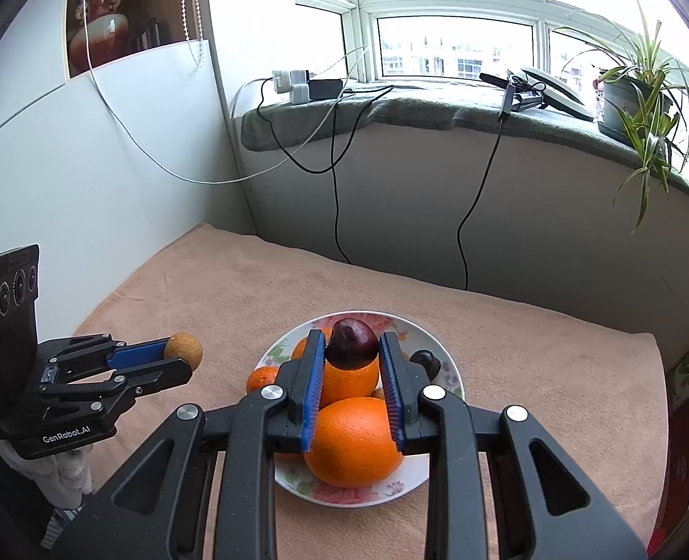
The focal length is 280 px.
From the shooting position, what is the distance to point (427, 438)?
0.07 m

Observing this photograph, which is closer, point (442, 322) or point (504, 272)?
point (442, 322)

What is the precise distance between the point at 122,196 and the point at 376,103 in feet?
1.46

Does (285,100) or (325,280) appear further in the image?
(285,100)

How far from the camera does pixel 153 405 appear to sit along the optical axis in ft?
0.76

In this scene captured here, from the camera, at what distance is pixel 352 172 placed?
43.1 cm

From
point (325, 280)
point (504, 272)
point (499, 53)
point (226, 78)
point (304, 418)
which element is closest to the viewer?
point (304, 418)

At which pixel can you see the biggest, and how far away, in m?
[354, 443], 0.140 m

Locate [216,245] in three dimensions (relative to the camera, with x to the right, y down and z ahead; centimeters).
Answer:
(-22.6, -5.9, 45.3)

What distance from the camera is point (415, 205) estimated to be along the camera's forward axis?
0.41 m

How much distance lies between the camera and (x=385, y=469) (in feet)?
0.46

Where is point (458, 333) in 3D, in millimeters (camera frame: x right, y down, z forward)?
(119, 56, 270)

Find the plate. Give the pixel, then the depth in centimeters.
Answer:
(282, 343), 25.3 centimeters

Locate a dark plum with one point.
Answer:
(425, 362)

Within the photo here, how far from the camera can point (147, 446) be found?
0.163 feet

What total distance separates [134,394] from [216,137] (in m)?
0.55

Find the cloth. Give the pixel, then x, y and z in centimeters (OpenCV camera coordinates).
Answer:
(220, 291), at (-17.3, 1.7, 36.4)

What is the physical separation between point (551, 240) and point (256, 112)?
0.57m

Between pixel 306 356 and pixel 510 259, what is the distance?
40.1cm

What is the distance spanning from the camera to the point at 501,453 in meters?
0.06

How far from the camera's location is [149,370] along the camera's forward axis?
131mm
